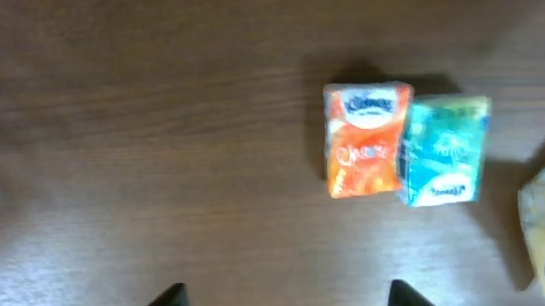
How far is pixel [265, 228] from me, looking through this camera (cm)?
About 28.6cm
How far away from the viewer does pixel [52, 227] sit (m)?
About 0.274m
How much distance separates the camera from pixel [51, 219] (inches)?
About 10.7in
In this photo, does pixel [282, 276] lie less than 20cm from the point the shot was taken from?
No
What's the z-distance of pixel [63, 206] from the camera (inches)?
About 10.6in
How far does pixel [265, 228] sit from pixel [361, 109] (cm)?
About 11.8cm
